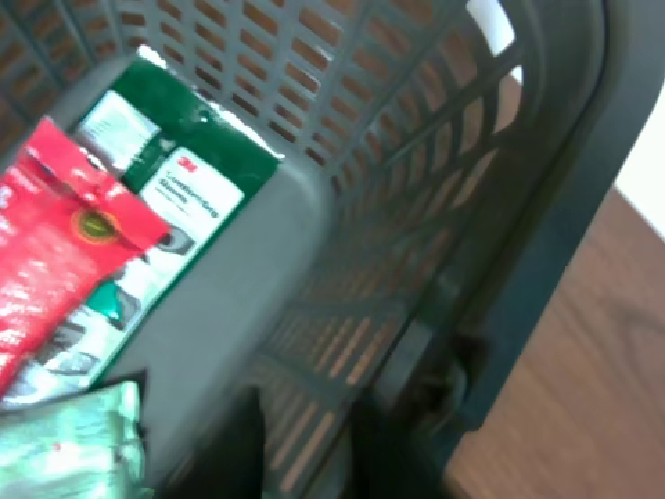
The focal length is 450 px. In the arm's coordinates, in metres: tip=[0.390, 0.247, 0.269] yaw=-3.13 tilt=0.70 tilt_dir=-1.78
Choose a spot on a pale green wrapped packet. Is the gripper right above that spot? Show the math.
Pale green wrapped packet: pixel (38, 444)
Spot straight below the gripper: (238, 367)
Error right in the picture ≈ -0.126 m
Error up in the picture ≈ -0.050 m
Picture right, in the arm's axes = (cos(yaw), sin(yaw)) = (cos(-3.13), sin(-3.13)) = (-1.000, -0.012)
Picture up, in the arm's axes = (-sin(yaw), cos(yaw)) = (0.012, -1.000)
Move = error right · picture right + error up · picture up = -0.126 · (-1.000, -0.012) + (-0.050) · (0.012, -1.000) = (0.125, 0.052) m
Goal = tip + move = (0.390, 0.247) + (0.125, 0.052) = (0.515, 0.299) m
Distance to move = √(0.125² + 0.052²) = 0.135 m
Lined up (within 0.02 m)? 0.135 ≥ 0.02, so no
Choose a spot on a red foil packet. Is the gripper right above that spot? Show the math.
Red foil packet: pixel (9, 277)
Spot straight below the gripper: (238, 367)
Error right in the picture ≈ -0.151 m
Error up in the picture ≈ 0.056 m
Picture right, in the arm's axes = (cos(yaw), sin(yaw)) = (cos(-3.13), sin(-3.13)) = (-1.000, -0.012)
Picture up, in the arm's axes = (-sin(yaw), cos(yaw)) = (0.012, -1.000)
Move = error right · picture right + error up · picture up = -0.151 · (-1.000, -0.012) + 0.056 · (0.012, -1.000) = (0.152, -0.054) m
Goal = tip + move = (0.390, 0.247) + (0.152, -0.054) = (0.542, 0.193) m
Distance to move = √(0.152² + (-0.054)²) = 0.161 m
Lined up (within 0.02 m)? 0.161 ≥ 0.02, so no
